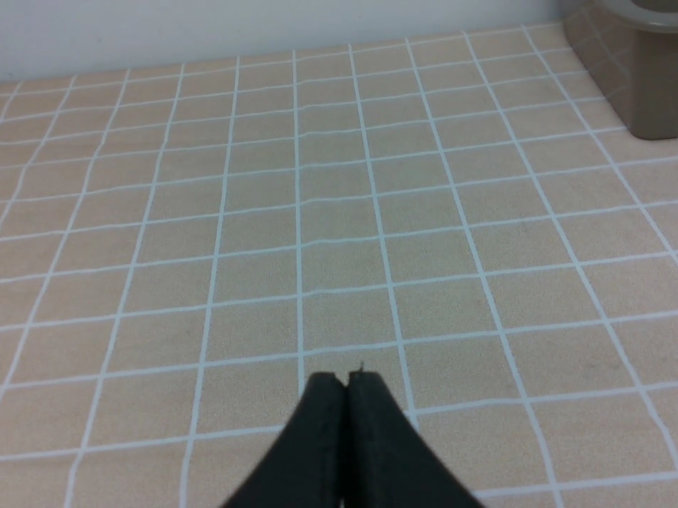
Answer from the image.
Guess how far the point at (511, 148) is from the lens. I'd estimate 415 millimetres.
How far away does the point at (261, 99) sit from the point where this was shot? I'd say 499 millimetres.
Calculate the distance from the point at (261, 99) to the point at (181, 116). That's roughly 63 millimetres.
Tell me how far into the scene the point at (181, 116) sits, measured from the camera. The camera is 491 millimetres from the point at (181, 116).
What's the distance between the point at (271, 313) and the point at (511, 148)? Around 198 millimetres, point to point.
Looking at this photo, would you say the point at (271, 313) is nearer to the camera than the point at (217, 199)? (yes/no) Yes.
